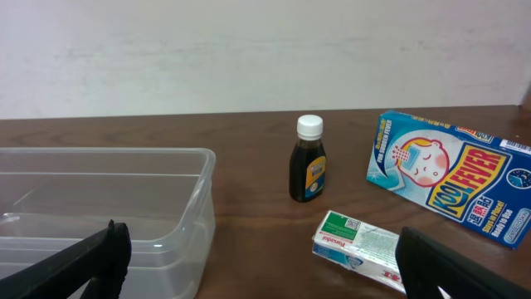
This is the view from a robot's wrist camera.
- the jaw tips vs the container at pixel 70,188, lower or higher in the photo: Lower.
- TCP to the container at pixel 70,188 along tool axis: 213 mm.
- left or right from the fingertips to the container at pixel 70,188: Left.
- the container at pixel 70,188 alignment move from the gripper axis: 245 mm left; 115 mm down.
